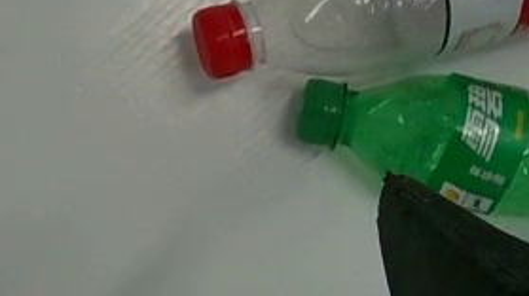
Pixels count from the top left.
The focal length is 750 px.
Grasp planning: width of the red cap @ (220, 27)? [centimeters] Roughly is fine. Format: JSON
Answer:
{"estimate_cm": 2}
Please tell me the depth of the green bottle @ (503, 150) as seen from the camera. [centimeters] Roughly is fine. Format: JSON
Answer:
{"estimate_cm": 31}
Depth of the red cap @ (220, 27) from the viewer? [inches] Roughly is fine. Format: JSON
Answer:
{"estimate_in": 12}
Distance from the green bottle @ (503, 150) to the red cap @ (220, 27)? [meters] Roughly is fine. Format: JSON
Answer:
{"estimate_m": 0.13}
